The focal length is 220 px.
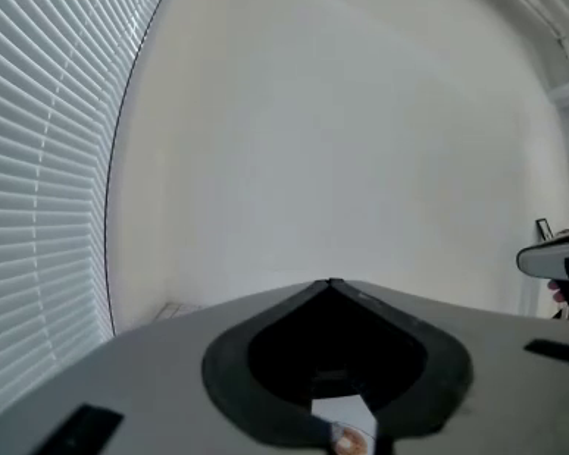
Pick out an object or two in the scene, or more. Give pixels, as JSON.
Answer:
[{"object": "orange mat", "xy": [355, 451]}]

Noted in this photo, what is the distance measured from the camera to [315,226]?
2.470ft

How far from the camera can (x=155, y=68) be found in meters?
0.466

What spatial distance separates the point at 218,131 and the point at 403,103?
75.1cm

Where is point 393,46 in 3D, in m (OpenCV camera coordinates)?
(0.478, -0.813, 0.706)

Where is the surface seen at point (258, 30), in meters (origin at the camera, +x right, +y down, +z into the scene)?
(-0.137, -0.753, 0.654)

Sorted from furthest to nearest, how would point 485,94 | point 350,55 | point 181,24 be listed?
point 485,94, point 350,55, point 181,24

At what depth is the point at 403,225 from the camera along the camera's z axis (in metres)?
0.786

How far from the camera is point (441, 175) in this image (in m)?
0.785

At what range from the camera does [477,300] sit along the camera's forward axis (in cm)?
86.7

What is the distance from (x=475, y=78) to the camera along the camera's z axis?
0.762 meters

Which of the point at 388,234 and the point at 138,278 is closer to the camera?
the point at 138,278

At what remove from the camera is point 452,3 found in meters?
0.699

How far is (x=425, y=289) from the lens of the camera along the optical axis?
0.822 metres

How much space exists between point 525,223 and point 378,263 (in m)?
1.072

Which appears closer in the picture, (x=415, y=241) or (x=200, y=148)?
(x=200, y=148)

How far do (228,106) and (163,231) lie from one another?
1.506ft

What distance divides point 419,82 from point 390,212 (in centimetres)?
62.6
